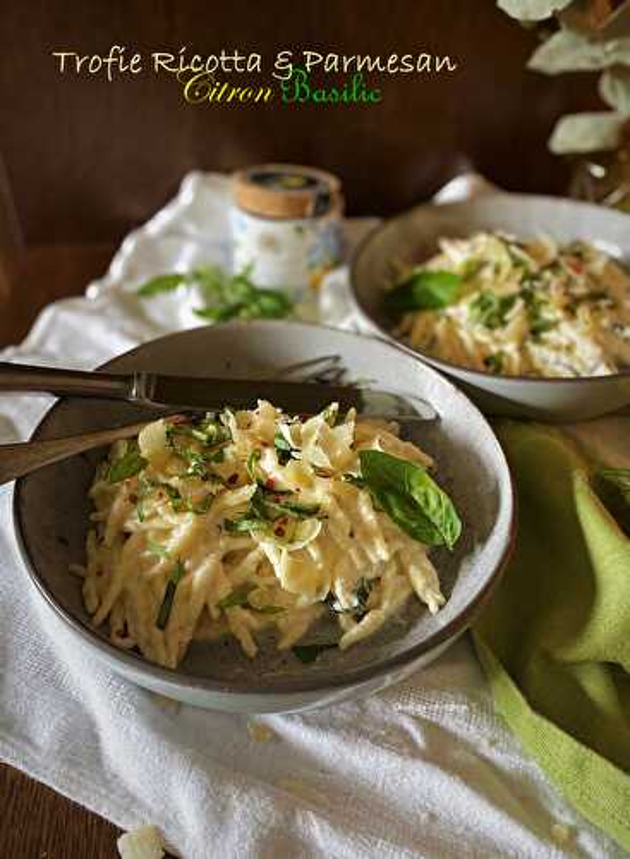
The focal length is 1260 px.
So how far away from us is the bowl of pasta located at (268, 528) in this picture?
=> Depth: 54.5 centimetres.
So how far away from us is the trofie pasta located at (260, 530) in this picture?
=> Depth: 54.5 centimetres.
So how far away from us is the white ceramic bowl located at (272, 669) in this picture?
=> Depth: 54.1 centimetres.
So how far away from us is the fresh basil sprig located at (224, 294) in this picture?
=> Depth: 78.3 centimetres.
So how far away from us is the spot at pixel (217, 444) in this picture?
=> Depth: 58.4 centimetres.
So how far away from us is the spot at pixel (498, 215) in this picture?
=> Depth: 81.8 centimetres.
